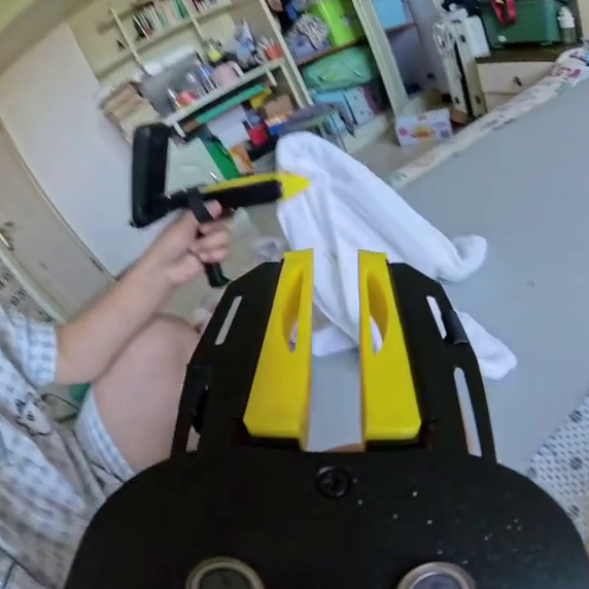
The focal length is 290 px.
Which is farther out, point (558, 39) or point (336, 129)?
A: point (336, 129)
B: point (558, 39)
A
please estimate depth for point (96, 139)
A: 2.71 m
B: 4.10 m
A
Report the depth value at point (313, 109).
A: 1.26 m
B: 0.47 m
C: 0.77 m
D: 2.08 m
D
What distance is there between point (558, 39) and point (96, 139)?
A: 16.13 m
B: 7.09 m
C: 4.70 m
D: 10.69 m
C
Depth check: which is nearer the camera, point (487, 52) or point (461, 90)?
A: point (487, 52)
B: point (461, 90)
A
